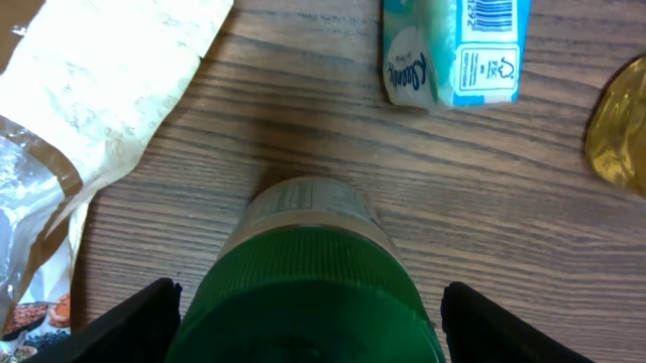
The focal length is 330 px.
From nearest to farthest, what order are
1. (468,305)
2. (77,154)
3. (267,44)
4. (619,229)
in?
(468,305) → (77,154) → (267,44) → (619,229)

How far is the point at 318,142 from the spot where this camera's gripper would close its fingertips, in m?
0.070

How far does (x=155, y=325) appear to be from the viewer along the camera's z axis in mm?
81

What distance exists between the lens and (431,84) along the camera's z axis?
90 millimetres

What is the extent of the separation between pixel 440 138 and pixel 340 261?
0.094 metres

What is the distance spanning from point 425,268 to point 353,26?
0.378 feet

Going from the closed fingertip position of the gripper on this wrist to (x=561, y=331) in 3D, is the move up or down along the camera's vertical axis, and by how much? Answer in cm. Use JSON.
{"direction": "down", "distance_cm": 4.5}

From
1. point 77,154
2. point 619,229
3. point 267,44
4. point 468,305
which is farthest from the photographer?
point 619,229

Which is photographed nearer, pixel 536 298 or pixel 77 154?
pixel 77 154

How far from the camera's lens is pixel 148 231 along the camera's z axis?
152 millimetres

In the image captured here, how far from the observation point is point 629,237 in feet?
0.514

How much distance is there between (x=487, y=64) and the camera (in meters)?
0.085

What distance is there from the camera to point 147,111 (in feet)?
0.387

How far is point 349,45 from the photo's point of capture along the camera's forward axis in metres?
0.134

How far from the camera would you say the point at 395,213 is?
0.498ft

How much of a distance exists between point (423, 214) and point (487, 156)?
3.8 centimetres

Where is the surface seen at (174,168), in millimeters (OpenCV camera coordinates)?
(-65, -5, 145)

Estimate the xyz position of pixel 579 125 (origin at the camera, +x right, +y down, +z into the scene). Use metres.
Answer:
(0.115, -0.024, 0.143)

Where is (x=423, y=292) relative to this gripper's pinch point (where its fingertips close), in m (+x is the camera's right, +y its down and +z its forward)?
(0.051, 0.022, 0.067)

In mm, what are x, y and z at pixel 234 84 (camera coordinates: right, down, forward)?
(-36, -40, 137)

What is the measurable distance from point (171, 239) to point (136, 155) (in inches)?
1.78

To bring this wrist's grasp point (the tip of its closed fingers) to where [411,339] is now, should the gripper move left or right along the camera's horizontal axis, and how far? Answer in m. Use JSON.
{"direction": "right", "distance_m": 0.018}

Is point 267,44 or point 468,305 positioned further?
point 267,44

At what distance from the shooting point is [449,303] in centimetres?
9.1

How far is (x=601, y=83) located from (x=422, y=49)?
0.103 metres

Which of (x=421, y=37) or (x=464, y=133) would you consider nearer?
(x=421, y=37)

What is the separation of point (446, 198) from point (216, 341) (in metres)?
0.119
